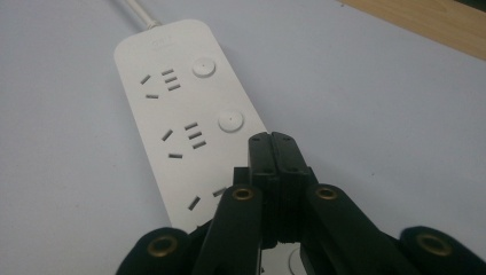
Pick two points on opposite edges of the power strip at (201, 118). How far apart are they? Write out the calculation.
Physical size ≈ 6.4 cm
Endpoints: (142, 140), (249, 102)
Size in the image = sqrt((249 - 142)^2 + (140 - 102)^2) = 114 px
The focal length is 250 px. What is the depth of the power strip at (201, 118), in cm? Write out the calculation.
Distance from the camera = focal length * physical size / size in the image = 250 * 6.4 / 114 = 14.0 cm
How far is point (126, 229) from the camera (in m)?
0.147
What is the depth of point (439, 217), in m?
0.158
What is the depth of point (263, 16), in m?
0.216
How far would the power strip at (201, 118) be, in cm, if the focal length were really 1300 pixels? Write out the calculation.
Distance from the camera = focal length * physical size / size in the image = 1300 * 6.4 / 114 = 73.0 cm
